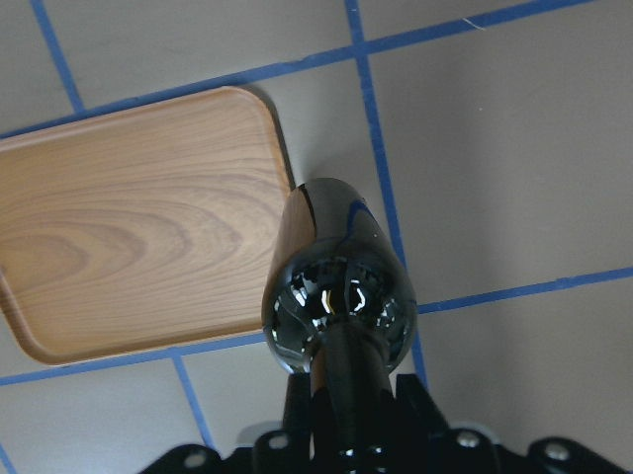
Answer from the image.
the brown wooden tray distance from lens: 43.2 cm
